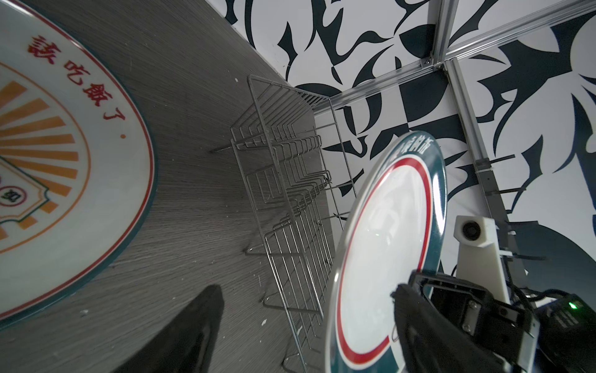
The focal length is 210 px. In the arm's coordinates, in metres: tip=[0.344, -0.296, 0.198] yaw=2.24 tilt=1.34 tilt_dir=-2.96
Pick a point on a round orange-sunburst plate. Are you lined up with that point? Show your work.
Round orange-sunburst plate: at (77, 154)
Where the gripper would land if lowered straight down: (93, 310)
Offset right in the image ≈ -0.059 m
Offset up in the image ≈ 0.101 m
Image right, in the arm's axes = (cos(yaw), sin(yaw)) = (cos(2.24), sin(2.24)) = (-0.620, 0.784)
Image up, in the arm's axes = (-sin(yaw), cos(yaw)) = (-0.784, -0.620)
Move = offset right × image right + offset up × image up = -0.059 × (-0.620, 0.784) + 0.101 × (-0.784, -0.620) = (-0.043, -0.109) m
Target = tip + move = (0.344, -0.296) + (-0.043, -0.109) = (0.301, -0.405) m
Distance to move = √((-0.043)² + (-0.109)²) = 0.117 m
Lined up (within 0.02 m)? 0.117 ≥ 0.02, so no
